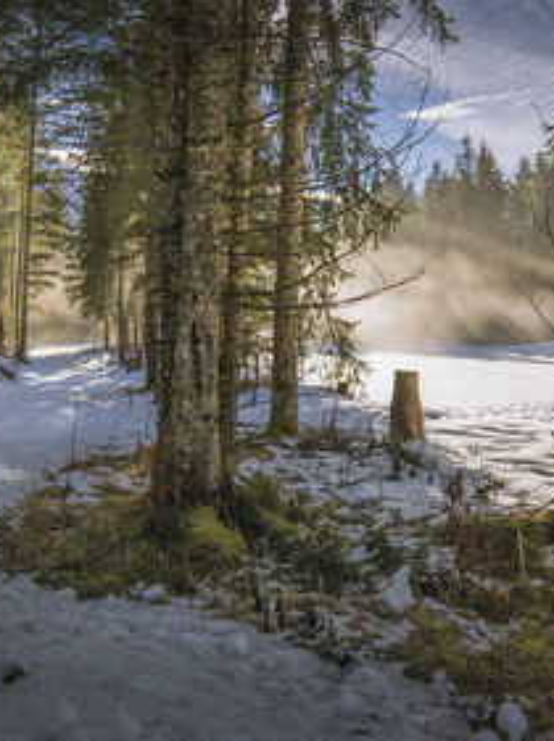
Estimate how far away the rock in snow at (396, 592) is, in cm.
382.8
